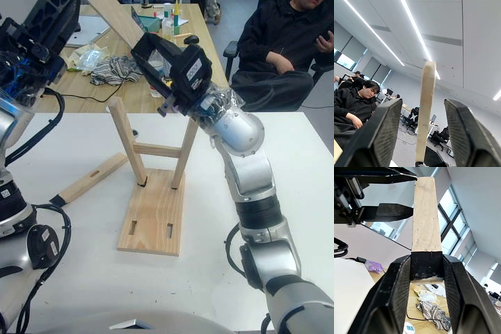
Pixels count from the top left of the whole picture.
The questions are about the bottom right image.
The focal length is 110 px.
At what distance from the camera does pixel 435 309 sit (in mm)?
779

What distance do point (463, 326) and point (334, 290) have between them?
623 mm

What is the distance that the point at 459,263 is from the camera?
0.230 ft

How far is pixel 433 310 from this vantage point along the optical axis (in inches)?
30.71

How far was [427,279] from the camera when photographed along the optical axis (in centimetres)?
9.0

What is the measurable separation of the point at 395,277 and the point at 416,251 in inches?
1.56

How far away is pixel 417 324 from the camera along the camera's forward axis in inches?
23.84

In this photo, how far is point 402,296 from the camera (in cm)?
7.0

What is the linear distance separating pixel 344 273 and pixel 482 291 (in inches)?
31.41

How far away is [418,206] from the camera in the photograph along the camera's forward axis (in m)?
0.122

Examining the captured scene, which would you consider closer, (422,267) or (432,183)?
(422,267)

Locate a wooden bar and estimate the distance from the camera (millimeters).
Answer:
(424,212), 119 millimeters

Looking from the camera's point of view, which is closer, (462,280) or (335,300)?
(462,280)

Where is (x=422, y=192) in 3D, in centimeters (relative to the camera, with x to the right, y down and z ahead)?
(0.7, -7.1, 13.1)

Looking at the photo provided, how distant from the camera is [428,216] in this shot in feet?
0.382

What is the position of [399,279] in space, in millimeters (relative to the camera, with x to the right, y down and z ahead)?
(-11, 18, 64)

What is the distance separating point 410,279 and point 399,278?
28mm

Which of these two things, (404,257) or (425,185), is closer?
(404,257)
